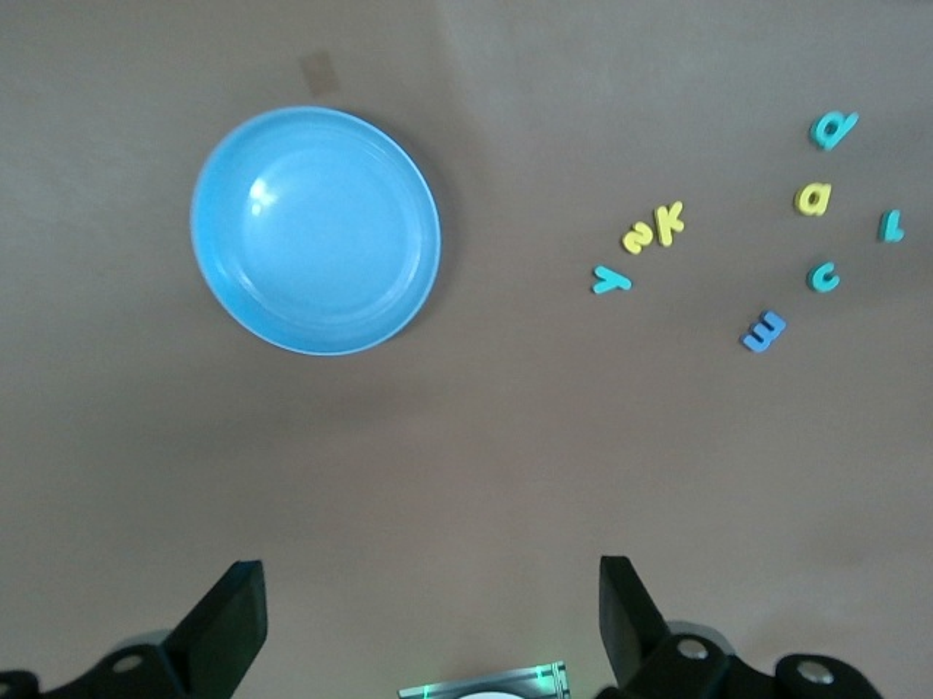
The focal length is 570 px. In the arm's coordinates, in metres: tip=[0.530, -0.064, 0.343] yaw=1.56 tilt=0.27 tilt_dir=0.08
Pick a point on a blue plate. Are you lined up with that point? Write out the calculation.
Blue plate: pixel (317, 230)
Going straight down, the gripper lands at: (447, 288)
Gap right in the image ≈ -0.108 m
Gap up in the image ≈ 0.053 m
Image right, in the arm's axes = (cos(yaw), sin(yaw)) = (cos(1.56), sin(1.56)) = (0.011, 1.000)
Image up, in the arm's axes = (-sin(yaw), cos(yaw)) = (-1.000, 0.011)
Move = gap right × image right + gap up × image up = -0.108 × (0.011, 1.000) + 0.053 × (-1.000, 0.011) = (-0.054, -0.107) m
Goal = tip + move = (0.530, -0.064) + (-0.054, -0.107) = (0.476, -0.171) m
Distance to move = √((-0.054)² + (-0.107)²) = 0.120 m
Lined up (within 0.02 m)? 0.120 ≥ 0.02, so no
